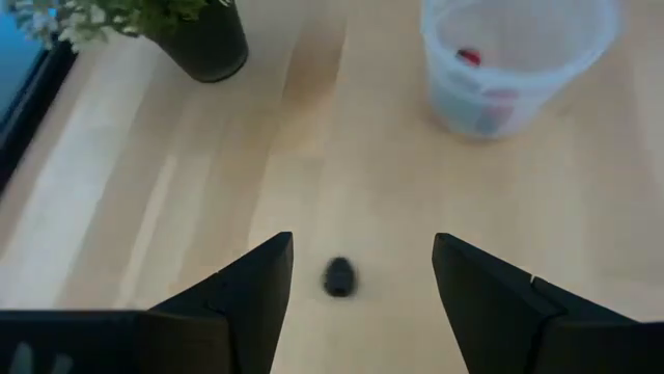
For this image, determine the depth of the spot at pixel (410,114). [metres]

Close to 0.276 metres.

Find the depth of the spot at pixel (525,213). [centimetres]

Around 23.3 centimetres.

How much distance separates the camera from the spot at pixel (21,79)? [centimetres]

32.7 centimetres or so.

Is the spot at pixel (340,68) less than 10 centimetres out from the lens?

no

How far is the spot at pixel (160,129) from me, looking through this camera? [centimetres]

Somewhere near 30.5 centimetres.

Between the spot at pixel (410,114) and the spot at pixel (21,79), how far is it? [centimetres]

Just about 37.6 centimetres.

